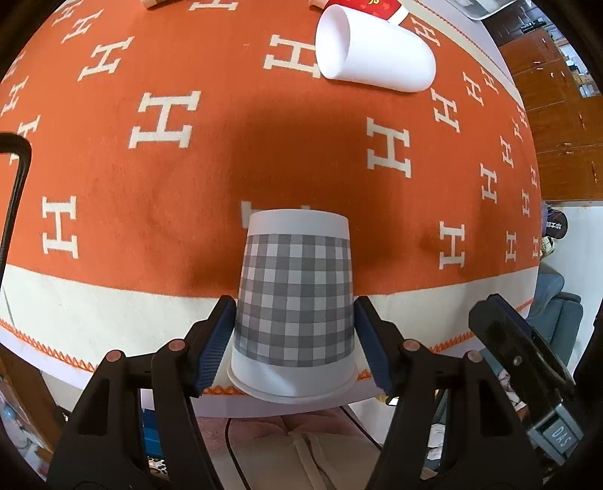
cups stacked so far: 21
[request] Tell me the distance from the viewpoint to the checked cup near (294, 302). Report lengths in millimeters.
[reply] ~97 mm
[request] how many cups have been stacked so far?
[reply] 21 cups have been stacked so far.
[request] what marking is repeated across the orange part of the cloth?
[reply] it has a cream letter h shape repeated all over it.
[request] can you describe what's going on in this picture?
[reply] a black two-fingered gripper is at a checked paper cup on a table covered with an orange and cream cloth. another white cup lies on its side farther back, next to something red. wooden cabinets and a bluish-grey chair show at the right edge.
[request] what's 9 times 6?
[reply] it's 54
